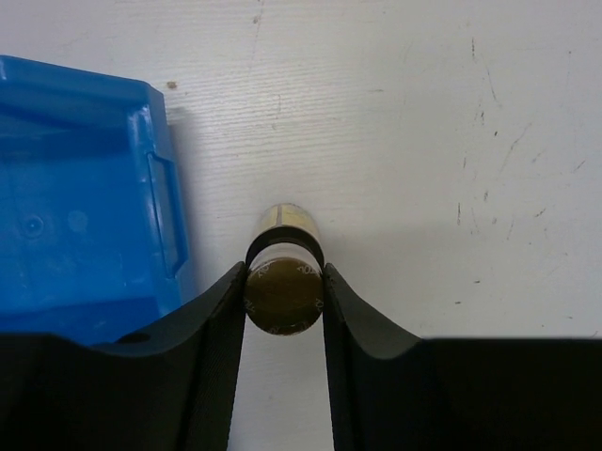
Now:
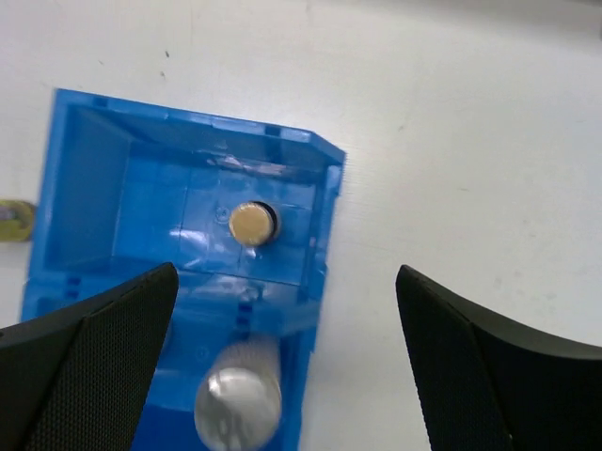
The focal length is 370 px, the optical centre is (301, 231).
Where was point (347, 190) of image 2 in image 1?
[203, 140]
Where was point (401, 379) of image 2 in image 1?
hidden
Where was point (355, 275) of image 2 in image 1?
hidden
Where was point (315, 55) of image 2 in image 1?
out of view
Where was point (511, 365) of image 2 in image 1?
on the gripper
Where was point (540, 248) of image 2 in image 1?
[514, 150]
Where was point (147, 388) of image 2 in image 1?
on the gripper
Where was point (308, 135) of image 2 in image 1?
[3, 65]
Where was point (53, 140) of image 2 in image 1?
out of view
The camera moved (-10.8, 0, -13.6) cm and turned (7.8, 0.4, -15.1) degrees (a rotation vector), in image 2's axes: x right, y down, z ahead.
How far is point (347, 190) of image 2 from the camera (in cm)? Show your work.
In image 1: (203, 140)
Lens distortion: small
Corrected for the turn = (203, 140) rotated by (-7.8, -0.4, 15.1) degrees = (223, 169)
Disparity in x = 223 - 347 = -124 px
Pixels from centre = 223 - 301 = -78 px
Depth = (focal length × move right - pixels from centre × move ahead) / disparity = (370 × (-10.8) - (-78) × (-13.6)) / (-124) = (-3996 - 1060.8) / (-124) = -5056.8 / (-124) = 40.8 cm
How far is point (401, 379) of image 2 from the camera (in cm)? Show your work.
In image 1: hidden, so can't triangulate
Estimated depth ≈ 41.0 cm
